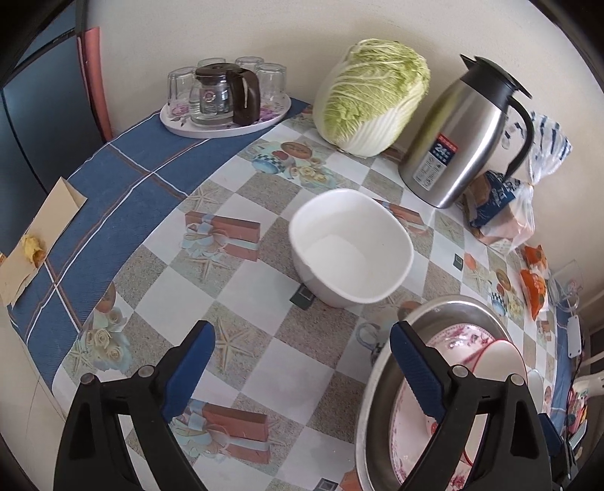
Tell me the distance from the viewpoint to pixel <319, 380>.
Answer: Around 19.2 centimetres.
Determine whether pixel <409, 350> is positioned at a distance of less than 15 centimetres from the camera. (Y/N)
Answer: Y.
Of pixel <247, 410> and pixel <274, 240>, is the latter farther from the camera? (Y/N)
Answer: Y.
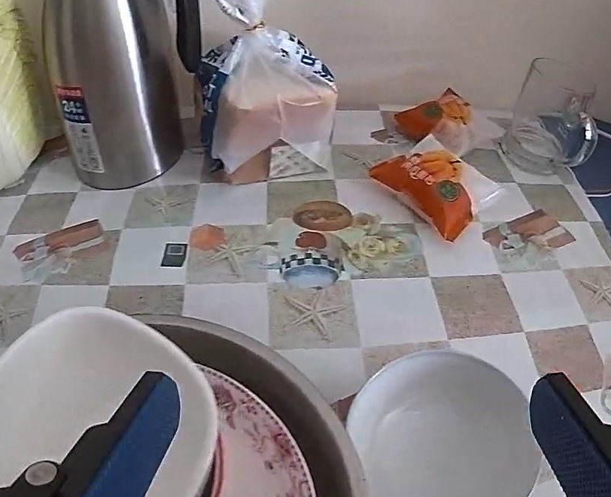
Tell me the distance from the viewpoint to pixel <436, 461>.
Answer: Around 25.7 centimetres.
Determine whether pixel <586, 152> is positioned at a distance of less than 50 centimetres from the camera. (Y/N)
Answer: Y.
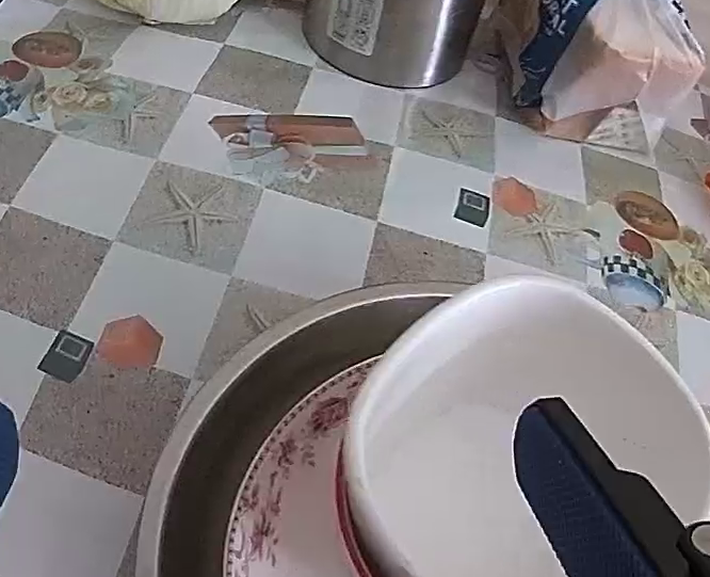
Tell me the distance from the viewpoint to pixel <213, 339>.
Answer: Around 31.1 centimetres.
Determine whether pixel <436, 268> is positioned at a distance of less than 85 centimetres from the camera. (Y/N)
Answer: Y.
